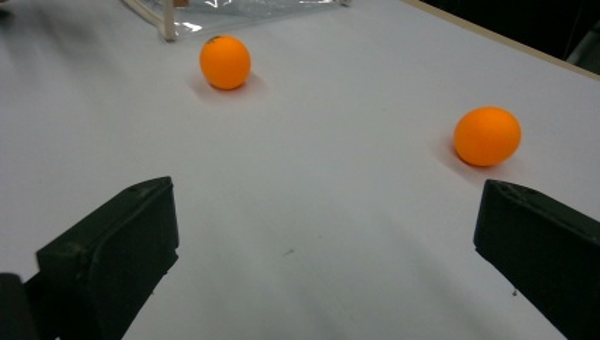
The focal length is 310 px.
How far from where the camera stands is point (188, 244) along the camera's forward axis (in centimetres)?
15.7

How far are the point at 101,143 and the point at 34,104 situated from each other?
7.0 cm

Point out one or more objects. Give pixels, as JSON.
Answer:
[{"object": "bag", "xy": [234, 12]}]

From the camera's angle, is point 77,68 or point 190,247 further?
point 77,68

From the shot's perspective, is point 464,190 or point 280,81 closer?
point 464,190

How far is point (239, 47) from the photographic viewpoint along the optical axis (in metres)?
0.234

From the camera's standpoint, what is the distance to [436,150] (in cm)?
22.7

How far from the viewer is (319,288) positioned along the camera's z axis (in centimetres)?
14.9

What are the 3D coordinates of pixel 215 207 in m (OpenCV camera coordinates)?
(-0.047, 0.021, 0.174)

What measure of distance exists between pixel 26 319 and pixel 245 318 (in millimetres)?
104

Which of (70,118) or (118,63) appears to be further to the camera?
(118,63)

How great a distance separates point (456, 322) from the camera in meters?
0.144

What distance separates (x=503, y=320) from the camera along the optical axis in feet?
0.481

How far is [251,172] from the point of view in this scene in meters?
0.195

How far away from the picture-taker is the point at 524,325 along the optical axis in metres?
0.146

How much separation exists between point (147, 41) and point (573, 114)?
1.328ft

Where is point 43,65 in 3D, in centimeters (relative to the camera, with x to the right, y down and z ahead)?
(-21.1, -8.5, 25.1)

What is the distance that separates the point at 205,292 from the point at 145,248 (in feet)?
0.275
